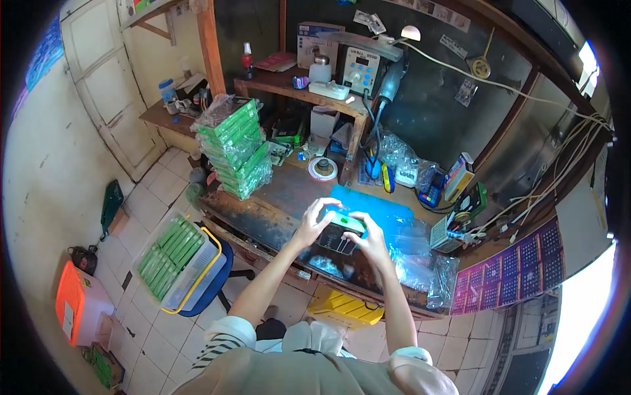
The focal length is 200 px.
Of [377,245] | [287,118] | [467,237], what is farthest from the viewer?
[287,118]

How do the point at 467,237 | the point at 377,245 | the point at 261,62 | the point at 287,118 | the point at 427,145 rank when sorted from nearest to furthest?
the point at 377,245, the point at 467,237, the point at 261,62, the point at 427,145, the point at 287,118

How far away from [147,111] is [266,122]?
0.876 m

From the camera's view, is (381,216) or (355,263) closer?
(355,263)

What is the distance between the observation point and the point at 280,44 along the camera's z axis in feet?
2.027

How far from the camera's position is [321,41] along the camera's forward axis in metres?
0.473

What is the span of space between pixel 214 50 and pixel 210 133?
227 mm

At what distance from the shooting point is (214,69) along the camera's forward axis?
1.377 feet

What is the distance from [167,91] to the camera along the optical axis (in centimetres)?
80.0

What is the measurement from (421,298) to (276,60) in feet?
2.900

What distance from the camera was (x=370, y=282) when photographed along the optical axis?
0.506m

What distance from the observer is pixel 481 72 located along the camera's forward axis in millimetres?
346

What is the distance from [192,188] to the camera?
1.234 metres

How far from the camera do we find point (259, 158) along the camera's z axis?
631mm

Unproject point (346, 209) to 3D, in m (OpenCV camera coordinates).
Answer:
(0.103, 0.059, 0.626)

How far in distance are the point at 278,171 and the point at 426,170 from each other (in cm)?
51.5

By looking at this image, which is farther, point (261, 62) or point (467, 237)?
point (261, 62)

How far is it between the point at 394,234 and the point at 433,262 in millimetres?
171

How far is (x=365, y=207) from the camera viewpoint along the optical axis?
25.17 inches

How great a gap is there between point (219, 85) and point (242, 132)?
0.523ft

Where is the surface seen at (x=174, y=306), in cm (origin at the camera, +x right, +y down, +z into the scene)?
(-50.0, 41.7, 50.8)

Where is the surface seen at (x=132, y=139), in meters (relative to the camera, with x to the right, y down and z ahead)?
(-1.839, -0.520, 1.381)

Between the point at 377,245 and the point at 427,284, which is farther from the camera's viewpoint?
the point at 427,284
